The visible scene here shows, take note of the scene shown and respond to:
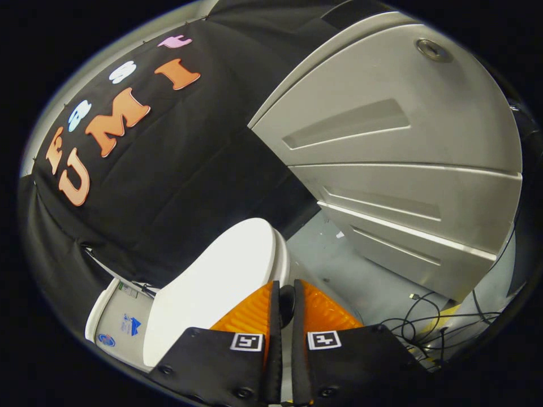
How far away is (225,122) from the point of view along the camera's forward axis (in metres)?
0.838

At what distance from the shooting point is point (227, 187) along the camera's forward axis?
3.347 ft

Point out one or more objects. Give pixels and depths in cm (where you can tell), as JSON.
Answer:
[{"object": "white toilet lid", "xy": [213, 282]}, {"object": "large grey cabinet", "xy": [399, 170]}, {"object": "black cloth wall", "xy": [162, 170], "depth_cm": 85.3}]

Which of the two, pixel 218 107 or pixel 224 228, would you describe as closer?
pixel 218 107

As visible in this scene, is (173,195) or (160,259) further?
(160,259)

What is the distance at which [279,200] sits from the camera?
117.9 centimetres

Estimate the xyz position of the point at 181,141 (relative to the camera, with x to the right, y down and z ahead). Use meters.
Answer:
(-0.461, -0.361, 0.815)

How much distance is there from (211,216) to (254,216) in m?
0.272

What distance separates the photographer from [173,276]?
1.243 meters

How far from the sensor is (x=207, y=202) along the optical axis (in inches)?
40.50

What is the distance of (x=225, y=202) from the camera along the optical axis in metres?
1.063

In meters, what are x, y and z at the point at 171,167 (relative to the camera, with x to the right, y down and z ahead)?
(-0.528, -0.223, 0.862)

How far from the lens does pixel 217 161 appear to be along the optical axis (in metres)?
0.930

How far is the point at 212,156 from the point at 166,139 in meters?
0.280

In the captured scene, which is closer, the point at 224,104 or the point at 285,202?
the point at 224,104

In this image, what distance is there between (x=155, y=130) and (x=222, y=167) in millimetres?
446

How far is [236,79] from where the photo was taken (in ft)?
2.393

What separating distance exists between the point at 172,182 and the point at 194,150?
0.233 metres
